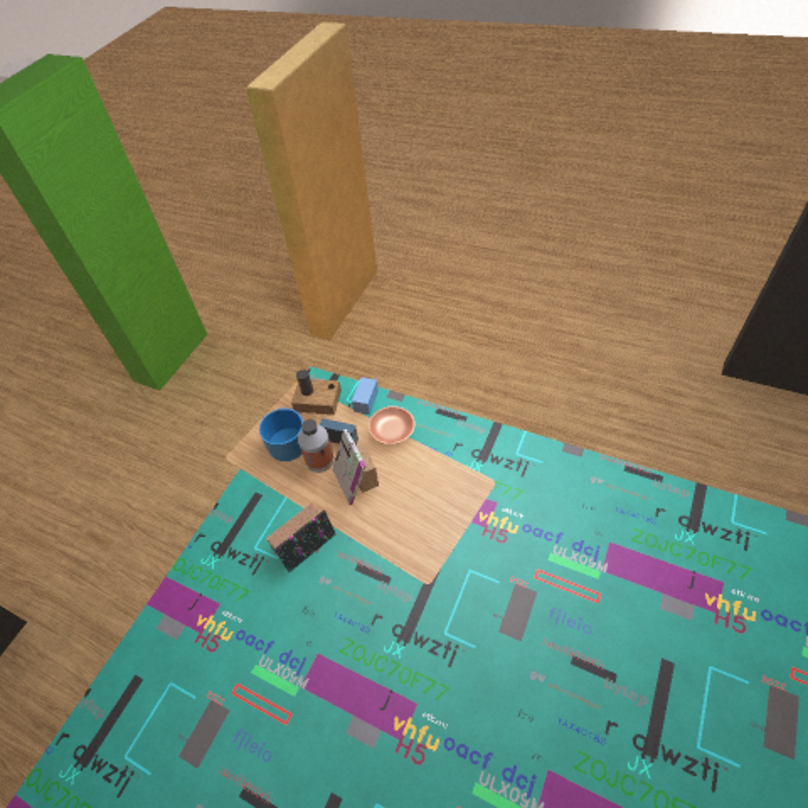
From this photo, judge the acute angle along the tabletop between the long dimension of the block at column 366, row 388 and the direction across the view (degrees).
75
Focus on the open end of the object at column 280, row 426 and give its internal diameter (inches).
3.4
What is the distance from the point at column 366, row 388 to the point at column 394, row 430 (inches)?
4.5
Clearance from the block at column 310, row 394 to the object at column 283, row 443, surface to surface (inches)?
1.7
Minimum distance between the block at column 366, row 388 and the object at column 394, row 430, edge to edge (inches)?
0.7
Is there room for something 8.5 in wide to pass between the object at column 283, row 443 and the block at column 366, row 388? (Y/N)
N
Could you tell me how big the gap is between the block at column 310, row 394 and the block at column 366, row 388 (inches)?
1.6
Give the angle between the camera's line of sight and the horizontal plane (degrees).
52
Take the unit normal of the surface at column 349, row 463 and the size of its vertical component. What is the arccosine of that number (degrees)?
68
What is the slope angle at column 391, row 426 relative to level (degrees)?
2
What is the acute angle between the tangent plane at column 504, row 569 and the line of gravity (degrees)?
90
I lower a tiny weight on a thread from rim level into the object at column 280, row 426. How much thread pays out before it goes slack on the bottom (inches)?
2.5
